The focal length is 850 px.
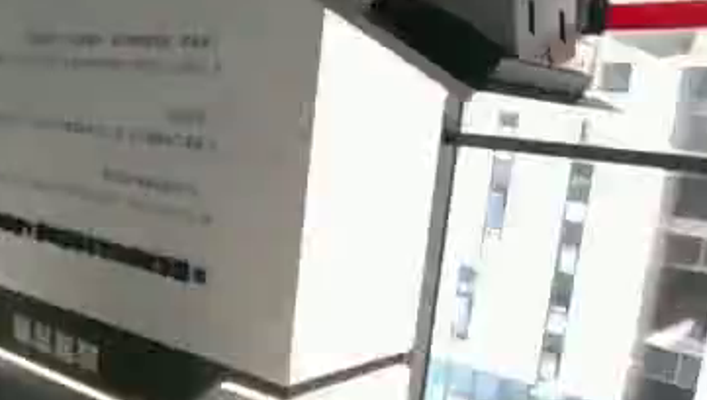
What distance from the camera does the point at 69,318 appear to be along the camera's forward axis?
364.0cm

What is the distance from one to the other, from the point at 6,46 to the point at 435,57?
11.021 feet

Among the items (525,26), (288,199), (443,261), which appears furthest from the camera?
(443,261)

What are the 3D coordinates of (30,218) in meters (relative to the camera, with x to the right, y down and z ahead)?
(-1.511, 0.083, 3.820)

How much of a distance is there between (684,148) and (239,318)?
176.6cm

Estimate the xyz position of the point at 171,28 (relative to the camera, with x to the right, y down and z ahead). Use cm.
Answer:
(-71.7, -66.0, 332.0)

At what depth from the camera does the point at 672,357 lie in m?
3.334

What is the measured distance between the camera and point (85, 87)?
3.608 meters

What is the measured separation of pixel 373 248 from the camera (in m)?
3.369

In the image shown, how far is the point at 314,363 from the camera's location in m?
3.138

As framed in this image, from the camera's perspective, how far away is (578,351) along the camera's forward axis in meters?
3.542

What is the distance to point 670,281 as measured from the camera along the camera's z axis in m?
3.351

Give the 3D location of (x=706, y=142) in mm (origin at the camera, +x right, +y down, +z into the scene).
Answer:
(1268, -198, 3294)

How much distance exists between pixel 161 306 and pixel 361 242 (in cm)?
83.9

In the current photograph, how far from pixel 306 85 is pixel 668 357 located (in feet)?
5.664

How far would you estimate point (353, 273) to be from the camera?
3.286 meters

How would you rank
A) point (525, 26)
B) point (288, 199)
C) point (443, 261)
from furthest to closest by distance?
point (443, 261) → point (288, 199) → point (525, 26)

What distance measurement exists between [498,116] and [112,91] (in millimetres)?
1635

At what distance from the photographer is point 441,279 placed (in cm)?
390.0

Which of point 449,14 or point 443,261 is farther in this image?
point 443,261

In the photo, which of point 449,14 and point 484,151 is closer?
point 449,14

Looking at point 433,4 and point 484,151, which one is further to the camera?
point 484,151

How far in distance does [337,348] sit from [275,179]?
0.701 m
